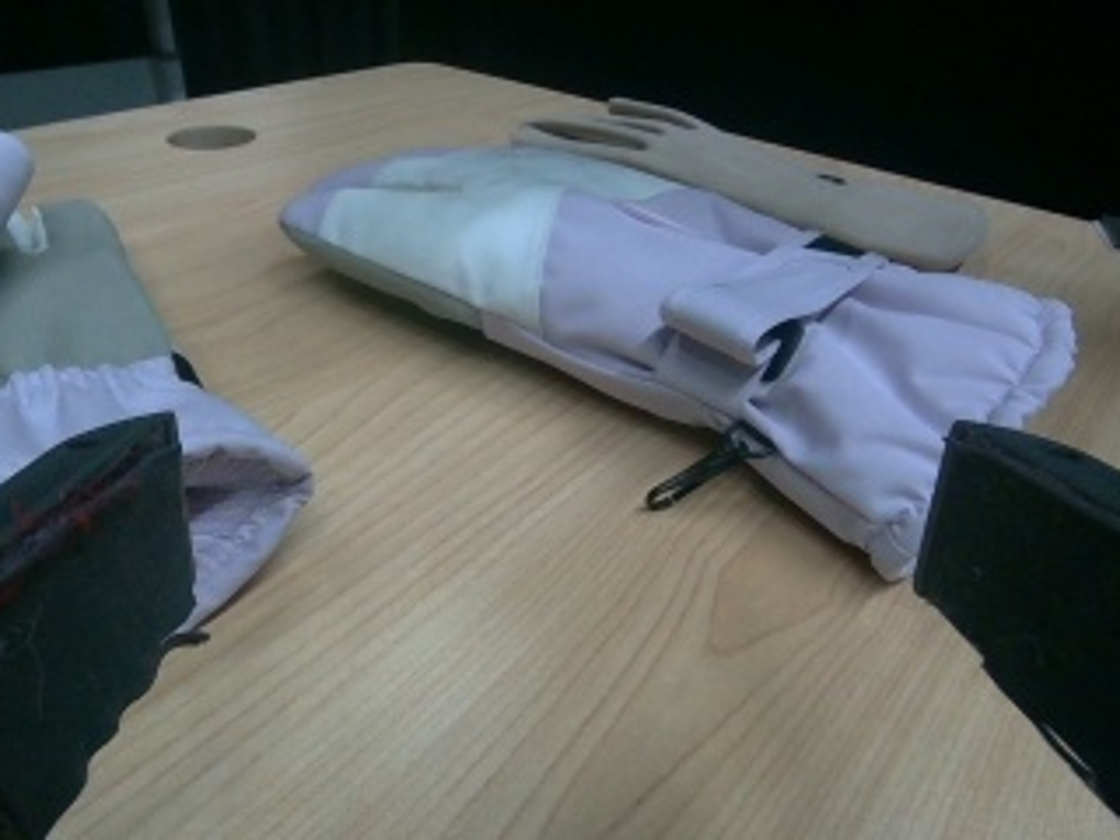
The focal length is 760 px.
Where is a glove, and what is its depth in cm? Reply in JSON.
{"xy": [922, 229], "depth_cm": 33.1}
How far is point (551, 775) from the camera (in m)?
0.135
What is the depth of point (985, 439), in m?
0.081
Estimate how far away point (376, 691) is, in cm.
14.8
